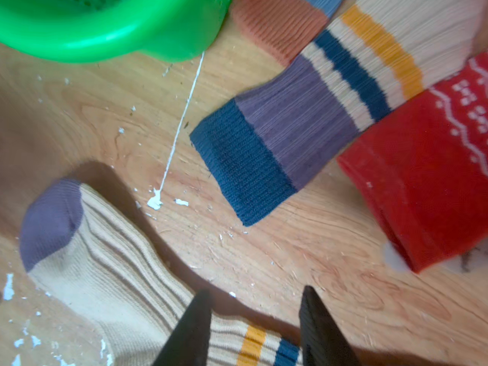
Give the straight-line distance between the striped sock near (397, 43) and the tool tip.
157 millimetres

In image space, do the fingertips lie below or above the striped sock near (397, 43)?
below

